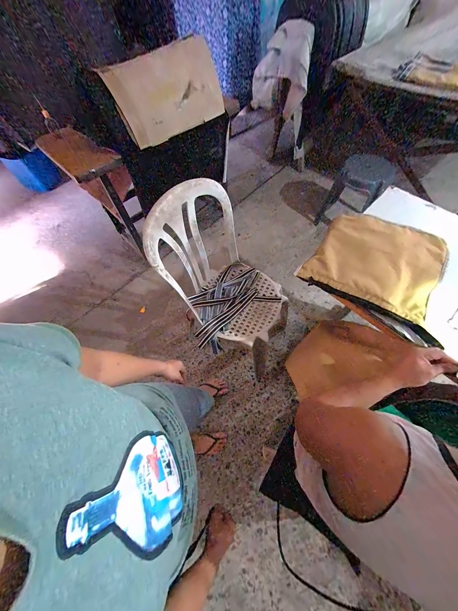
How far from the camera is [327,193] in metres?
1.863

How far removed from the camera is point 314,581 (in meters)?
0.892

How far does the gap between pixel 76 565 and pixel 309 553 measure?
4.045 ft

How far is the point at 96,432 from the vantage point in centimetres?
21.1

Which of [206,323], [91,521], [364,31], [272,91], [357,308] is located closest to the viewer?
[91,521]

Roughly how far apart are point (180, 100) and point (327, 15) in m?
0.987

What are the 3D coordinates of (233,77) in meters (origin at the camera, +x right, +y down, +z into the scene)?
(0.038, -2.093, 1.986)

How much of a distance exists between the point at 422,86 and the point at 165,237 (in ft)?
5.361

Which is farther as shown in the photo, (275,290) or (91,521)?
(275,290)

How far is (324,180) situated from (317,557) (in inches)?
96.53

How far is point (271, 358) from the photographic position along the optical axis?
130.2 centimetres

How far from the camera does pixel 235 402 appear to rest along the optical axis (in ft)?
3.985

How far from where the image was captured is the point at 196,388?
1229 millimetres

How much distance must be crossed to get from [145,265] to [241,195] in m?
1.146

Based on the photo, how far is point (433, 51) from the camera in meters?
1.458

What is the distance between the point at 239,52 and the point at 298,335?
2434mm

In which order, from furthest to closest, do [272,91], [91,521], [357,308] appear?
[272,91], [357,308], [91,521]

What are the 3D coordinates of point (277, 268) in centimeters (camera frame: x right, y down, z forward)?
(35.6, -27.8, 161.3)

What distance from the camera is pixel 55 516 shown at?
0.164m

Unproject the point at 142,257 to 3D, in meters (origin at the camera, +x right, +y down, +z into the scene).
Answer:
(-0.694, -0.385, 1.746)

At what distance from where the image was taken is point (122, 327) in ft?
4.782

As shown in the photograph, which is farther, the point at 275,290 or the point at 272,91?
the point at 272,91

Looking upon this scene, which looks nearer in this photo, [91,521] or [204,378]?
[91,521]
